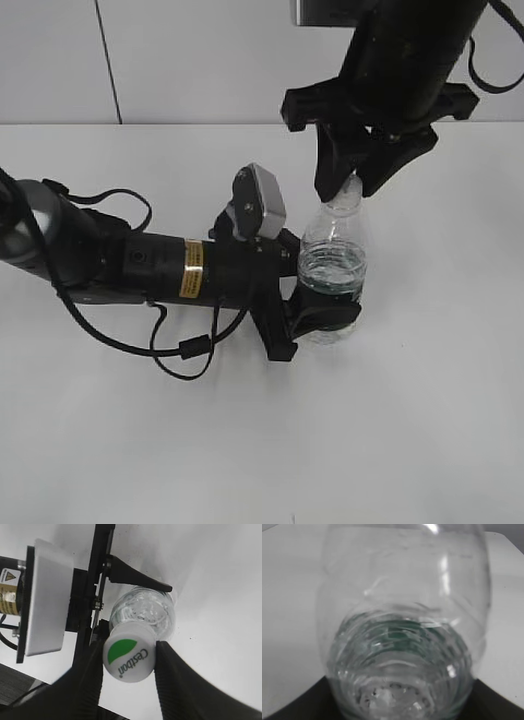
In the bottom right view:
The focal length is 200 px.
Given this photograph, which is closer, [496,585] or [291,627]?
[291,627]

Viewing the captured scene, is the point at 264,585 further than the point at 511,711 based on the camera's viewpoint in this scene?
Yes

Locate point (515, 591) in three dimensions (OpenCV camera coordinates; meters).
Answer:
(0.180, -0.034, 0.300)

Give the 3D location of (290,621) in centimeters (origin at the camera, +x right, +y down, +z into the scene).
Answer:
(-11.4, 0.7, 22.5)

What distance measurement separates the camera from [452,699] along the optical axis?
104mm

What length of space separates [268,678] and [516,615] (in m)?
0.28

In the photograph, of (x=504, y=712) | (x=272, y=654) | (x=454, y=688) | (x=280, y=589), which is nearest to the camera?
(x=504, y=712)

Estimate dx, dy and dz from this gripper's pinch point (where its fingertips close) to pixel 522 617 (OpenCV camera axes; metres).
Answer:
(0.158, -0.032, 0.132)

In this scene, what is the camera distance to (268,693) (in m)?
0.15

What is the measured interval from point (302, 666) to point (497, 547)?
442 millimetres

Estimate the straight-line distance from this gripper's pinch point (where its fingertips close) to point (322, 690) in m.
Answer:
0.05

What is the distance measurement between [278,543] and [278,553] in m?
0.05

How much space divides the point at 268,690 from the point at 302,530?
40.2 centimetres

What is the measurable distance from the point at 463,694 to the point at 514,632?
180mm

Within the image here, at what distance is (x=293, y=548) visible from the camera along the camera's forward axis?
0.38 m

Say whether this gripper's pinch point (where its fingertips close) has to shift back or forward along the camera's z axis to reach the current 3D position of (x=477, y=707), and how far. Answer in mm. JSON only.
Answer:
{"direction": "back", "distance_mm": 44}

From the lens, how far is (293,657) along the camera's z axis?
0.19m

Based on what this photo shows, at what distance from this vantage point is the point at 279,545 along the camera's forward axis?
38.5 cm

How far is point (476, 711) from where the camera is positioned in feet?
0.25

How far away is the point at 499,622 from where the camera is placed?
0.814 ft

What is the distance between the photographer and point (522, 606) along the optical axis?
27.0 cm

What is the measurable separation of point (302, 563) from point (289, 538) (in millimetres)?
125

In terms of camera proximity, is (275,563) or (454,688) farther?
(275,563)

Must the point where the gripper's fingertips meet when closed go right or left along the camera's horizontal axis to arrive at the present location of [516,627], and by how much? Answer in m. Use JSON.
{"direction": "right", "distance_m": 0.142}

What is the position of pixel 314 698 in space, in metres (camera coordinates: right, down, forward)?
(-0.031, 0.033, 0.079)

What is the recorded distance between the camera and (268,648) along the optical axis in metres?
0.19

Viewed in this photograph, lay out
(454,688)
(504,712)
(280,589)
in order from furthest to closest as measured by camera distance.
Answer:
(280,589) → (454,688) → (504,712)
